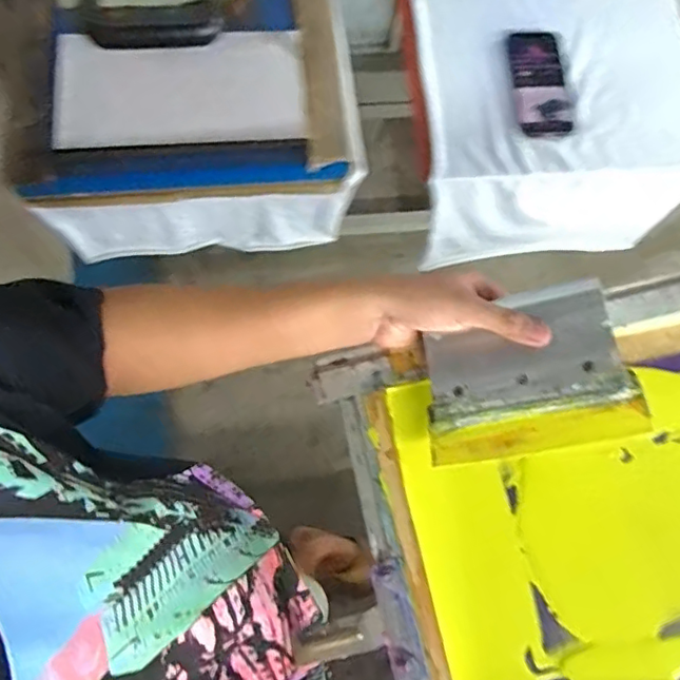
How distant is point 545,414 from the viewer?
45.1 centimetres

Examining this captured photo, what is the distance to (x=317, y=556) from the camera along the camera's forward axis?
137.2cm

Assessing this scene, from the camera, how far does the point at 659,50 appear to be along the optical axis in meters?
0.86

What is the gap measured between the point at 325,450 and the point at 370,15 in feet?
3.69

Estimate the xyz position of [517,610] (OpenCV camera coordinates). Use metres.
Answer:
(0.139, 0.213, 0.477)

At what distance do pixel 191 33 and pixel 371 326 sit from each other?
0.38 m

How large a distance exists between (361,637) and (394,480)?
118 millimetres

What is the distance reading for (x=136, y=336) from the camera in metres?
0.46

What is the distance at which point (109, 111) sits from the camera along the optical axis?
29.50 inches

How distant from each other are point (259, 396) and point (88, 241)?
0.81 m

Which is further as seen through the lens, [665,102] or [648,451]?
[665,102]

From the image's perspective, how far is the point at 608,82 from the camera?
858 mm

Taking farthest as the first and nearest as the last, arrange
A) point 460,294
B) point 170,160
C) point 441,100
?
point 441,100 → point 170,160 → point 460,294

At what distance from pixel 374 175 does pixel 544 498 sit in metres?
1.45

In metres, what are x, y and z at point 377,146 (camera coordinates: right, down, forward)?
(0.114, -0.580, 1.810)

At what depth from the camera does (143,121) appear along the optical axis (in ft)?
2.52

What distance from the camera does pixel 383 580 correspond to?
0.46 m

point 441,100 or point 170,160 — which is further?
point 441,100

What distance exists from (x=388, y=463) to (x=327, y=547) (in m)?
0.97

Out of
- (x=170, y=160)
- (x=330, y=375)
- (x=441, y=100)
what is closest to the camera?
(x=330, y=375)

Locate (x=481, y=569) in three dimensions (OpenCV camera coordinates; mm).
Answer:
(113, 185, 486)

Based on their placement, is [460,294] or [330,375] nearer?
[460,294]

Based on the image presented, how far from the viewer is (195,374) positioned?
49.0 cm
